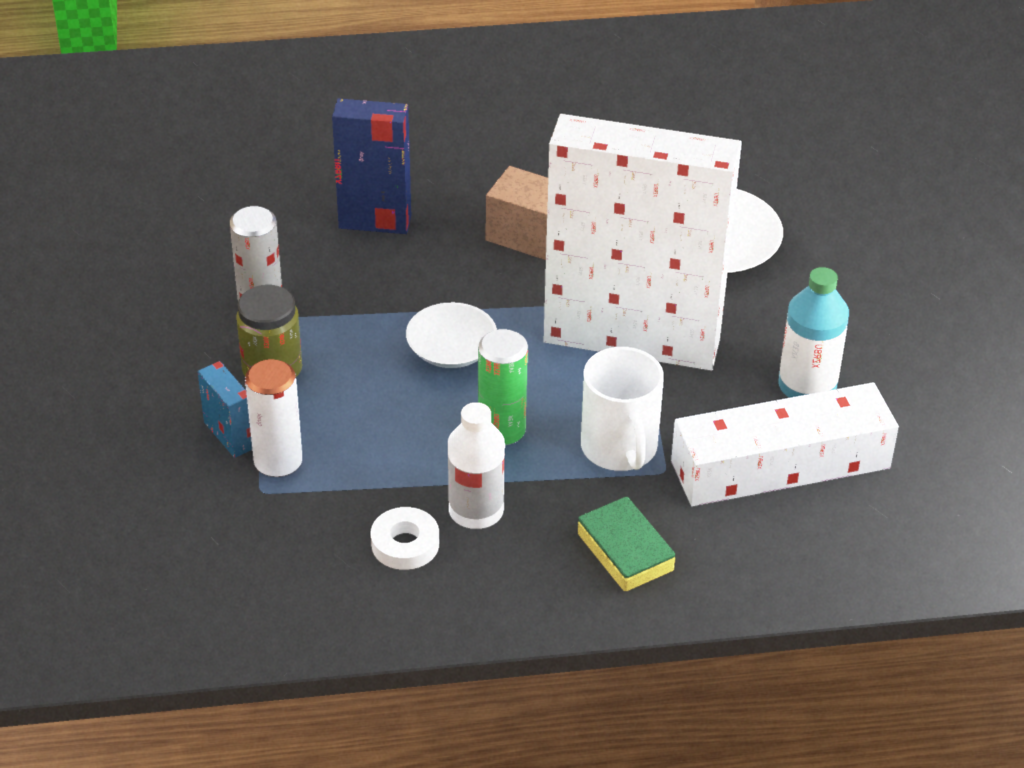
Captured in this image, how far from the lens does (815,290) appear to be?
230.1 cm

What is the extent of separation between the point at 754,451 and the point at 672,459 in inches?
4.35

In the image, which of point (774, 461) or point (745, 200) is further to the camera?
point (745, 200)

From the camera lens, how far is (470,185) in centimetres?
267.0

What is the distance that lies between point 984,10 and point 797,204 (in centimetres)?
53.4

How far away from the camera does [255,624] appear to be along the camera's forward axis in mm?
2151

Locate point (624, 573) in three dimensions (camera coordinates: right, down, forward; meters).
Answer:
(0.116, 0.196, 2.170)

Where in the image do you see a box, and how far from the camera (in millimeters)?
(372, 165), 2529 millimeters

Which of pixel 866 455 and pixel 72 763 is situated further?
pixel 72 763

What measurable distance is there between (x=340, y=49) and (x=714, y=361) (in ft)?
2.545

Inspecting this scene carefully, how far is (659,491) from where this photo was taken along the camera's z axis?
90.20 inches

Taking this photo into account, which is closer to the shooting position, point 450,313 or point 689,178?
point 689,178

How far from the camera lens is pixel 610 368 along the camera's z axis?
231.5cm

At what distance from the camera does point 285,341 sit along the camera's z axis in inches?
92.69

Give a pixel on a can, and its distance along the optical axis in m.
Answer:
[255,248], 2.404 m

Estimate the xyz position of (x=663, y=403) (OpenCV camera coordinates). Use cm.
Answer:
(17.2, 2.2, 239.0)

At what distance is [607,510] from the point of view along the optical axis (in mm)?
2233

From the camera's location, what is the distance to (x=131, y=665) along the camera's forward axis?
6.925 ft

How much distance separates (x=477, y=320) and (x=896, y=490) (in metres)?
0.524
